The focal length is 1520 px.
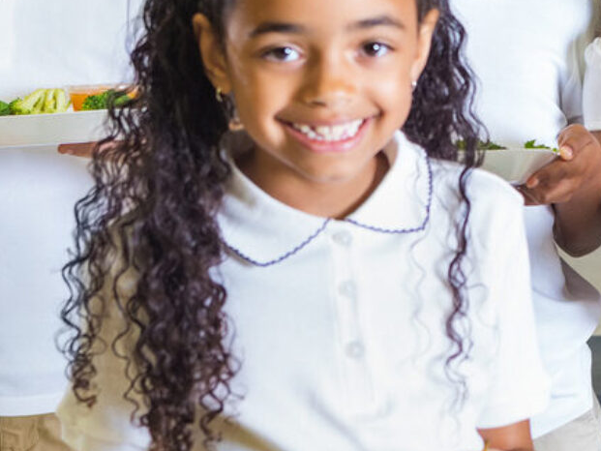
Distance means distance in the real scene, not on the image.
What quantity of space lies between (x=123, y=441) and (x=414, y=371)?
240 millimetres

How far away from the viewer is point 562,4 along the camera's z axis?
5.48 ft

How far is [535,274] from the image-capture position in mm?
1618

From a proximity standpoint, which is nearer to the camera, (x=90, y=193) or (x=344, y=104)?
(x=344, y=104)

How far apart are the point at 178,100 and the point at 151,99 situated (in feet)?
0.09

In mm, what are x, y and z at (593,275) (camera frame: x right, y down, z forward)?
(839, 143, 4321)

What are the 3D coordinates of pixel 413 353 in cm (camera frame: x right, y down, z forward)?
(9, 10, 121)

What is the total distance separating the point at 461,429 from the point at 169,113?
353 mm

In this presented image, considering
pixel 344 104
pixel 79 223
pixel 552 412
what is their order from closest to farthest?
pixel 344 104, pixel 79 223, pixel 552 412

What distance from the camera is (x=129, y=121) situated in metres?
1.32

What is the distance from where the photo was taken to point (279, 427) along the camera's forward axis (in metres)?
1.19

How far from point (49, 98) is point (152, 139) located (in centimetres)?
44

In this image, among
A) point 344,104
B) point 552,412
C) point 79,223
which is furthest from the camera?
point 552,412

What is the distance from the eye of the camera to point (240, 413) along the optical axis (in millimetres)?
1200

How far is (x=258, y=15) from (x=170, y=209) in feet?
0.60

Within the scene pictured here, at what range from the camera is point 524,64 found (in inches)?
63.9

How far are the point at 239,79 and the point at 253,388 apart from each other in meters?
0.24

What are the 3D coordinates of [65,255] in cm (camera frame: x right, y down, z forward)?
(-26, 3, 169)

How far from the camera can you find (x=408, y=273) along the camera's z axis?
1218mm

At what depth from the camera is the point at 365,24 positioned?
113cm

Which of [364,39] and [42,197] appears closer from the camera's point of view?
[364,39]

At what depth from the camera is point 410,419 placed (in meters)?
1.19

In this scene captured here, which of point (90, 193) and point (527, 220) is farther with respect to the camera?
point (527, 220)
